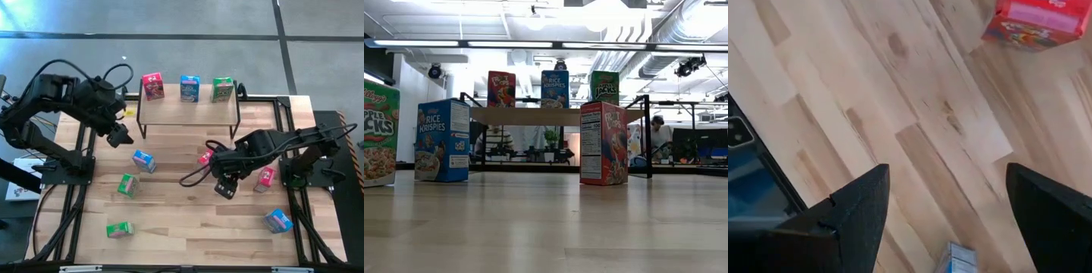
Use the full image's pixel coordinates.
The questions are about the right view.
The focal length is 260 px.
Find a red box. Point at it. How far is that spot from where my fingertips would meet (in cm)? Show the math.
Where the fingertips would meet: pixel (952, 173), depth ~ 10.9 cm
Red box: pixel (1040, 13), depth ~ 20.4 cm
Forward = object depth - fingertip depth = 20.4 - 10.9 = 9.5 cm
Right of the fingertips ~ 8.0 cm
Down from the fingertips ~ -11.1 cm
Distance = sqrt(forward**2 + right**2 + down**2) = sqrt(9.5**2 + 8.0**2 + (-11.1)**2) = 16.7 cm
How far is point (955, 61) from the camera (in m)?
0.340
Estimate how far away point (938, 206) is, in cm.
38.3
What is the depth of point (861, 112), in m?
0.367
